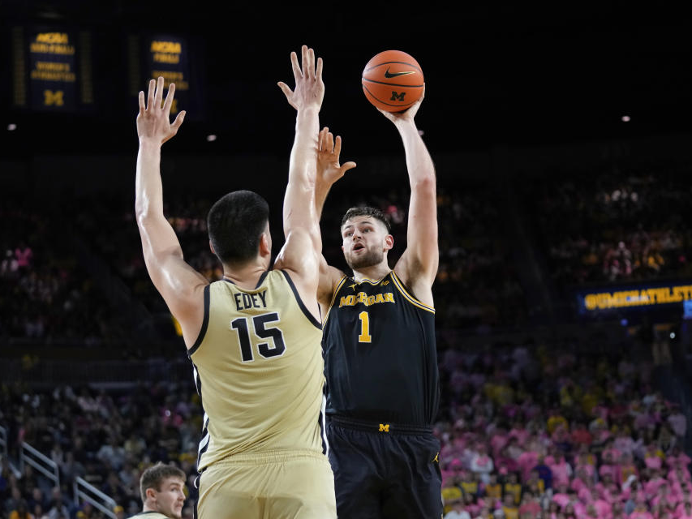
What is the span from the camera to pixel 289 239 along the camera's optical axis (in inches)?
163

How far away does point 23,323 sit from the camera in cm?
2176

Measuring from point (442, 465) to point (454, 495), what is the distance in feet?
4.13

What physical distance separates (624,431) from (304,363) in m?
14.4

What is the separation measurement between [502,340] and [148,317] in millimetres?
8550

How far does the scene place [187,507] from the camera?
50.9 feet

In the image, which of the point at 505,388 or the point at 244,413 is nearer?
the point at 244,413

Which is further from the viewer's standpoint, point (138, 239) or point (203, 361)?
point (138, 239)

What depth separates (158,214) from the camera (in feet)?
13.7

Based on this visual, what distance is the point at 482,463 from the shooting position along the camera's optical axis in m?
16.1

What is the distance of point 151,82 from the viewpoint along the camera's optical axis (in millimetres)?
4776

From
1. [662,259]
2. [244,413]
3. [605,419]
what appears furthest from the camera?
[662,259]

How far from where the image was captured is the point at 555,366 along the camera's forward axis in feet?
67.9

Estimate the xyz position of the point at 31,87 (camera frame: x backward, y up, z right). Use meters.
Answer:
(-19.23, 3.43, -6.27)

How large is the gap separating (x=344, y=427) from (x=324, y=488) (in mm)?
1609

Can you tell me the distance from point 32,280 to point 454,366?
10.1 m

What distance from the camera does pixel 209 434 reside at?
3.98 m

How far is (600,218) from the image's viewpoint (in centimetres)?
2691

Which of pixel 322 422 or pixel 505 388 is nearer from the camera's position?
pixel 322 422

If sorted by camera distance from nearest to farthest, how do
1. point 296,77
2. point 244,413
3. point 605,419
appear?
point 244,413 < point 296,77 < point 605,419

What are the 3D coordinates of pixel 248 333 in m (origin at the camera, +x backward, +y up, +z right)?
(-3.84, -0.29, -0.39)

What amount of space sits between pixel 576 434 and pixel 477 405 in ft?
7.27

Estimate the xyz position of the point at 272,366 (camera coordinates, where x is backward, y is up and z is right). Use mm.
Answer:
(-3838, -423, -289)
